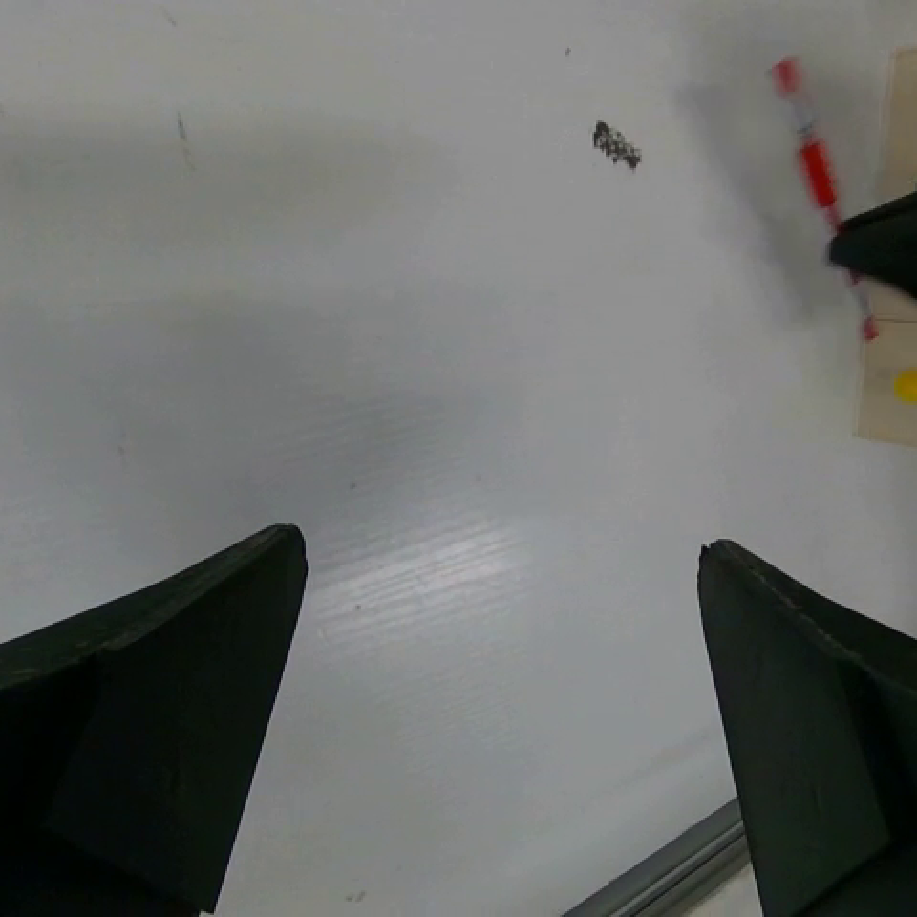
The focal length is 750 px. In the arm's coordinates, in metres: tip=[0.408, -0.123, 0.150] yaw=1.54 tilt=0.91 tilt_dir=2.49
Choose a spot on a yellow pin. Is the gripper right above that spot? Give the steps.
Yellow pin: at (912, 383)
Going straight down, the gripper lands at: (273, 452)
Gap right in the image ≈ 0.357 m
Gap up in the image ≈ 0.013 m
Image right, in the arm's axes = (cos(yaw), sin(yaw)) = (cos(1.54), sin(1.54)) = (0.031, 1.000)
Image up, in the arm's axes = (-sin(yaw), cos(yaw)) = (-1.000, 0.031)
Move = gap right × image right + gap up × image up = 0.357 × (0.031, 1.000) + 0.013 × (-1.000, 0.031) = (-0.002, 0.357) m
New position = tip + move = (0.408, -0.123) + (-0.002, 0.357) = (0.406, 0.234) m
Length of the move = √((-0.002)² + 0.357²) = 0.357 m
Lined up (within 0.02 m)? 0.357 ≥ 0.02, so no
